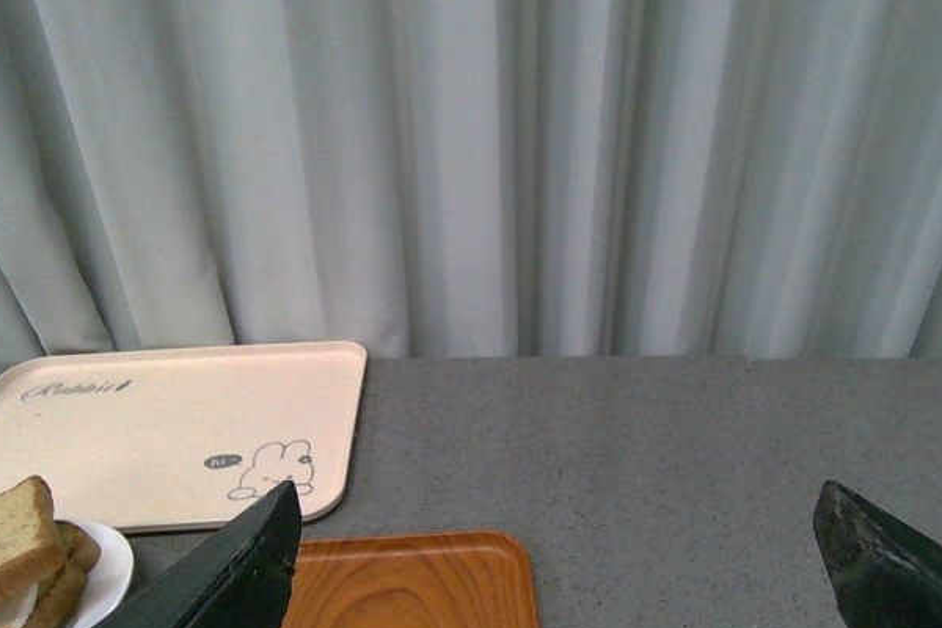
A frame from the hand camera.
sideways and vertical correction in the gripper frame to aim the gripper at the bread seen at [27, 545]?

Left by 28.2 cm, down by 20.8 cm.

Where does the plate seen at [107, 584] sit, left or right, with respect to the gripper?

Left.

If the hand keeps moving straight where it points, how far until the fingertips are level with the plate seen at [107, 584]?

19.6 cm.

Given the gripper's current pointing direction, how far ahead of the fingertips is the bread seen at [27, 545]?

18.2 cm.

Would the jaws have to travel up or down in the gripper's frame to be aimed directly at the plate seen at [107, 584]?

Down.

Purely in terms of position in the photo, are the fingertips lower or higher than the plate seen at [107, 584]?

Higher.

